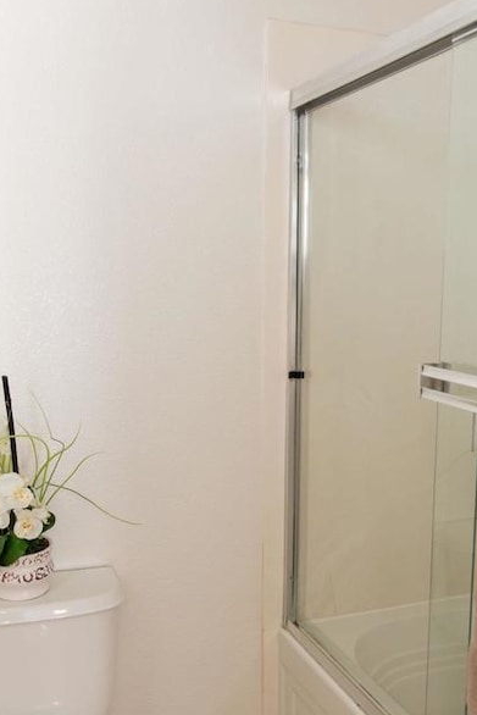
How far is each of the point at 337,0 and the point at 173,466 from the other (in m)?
1.24

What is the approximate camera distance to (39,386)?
190cm

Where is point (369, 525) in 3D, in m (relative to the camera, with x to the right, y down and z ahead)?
(0.33, 0.43, 2.04)

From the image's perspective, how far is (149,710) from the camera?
6.83 feet

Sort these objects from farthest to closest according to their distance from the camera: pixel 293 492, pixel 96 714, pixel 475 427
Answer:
pixel 293 492, pixel 96 714, pixel 475 427

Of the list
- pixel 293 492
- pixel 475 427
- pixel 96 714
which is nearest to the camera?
pixel 475 427

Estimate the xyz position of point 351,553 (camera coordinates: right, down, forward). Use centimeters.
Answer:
(29, 50, 207)

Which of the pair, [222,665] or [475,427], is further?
[222,665]

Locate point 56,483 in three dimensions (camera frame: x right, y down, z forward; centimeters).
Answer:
(-43, 30, 194)

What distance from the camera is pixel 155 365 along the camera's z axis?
1.99 m

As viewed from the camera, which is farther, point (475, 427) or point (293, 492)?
point (293, 492)

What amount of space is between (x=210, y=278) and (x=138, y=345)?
0.79ft

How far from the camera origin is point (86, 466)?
77.1 inches

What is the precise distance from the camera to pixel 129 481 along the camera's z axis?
2.00 metres

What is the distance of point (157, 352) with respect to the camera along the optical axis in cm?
199

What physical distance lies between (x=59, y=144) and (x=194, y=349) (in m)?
0.56

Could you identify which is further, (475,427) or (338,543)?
(338,543)

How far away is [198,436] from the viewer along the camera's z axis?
80.7 inches

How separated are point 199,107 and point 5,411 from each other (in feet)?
2.77

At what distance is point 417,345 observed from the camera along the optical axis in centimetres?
179

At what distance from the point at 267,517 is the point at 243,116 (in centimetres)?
102

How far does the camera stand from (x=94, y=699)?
5.96 feet

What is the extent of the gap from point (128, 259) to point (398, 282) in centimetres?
64
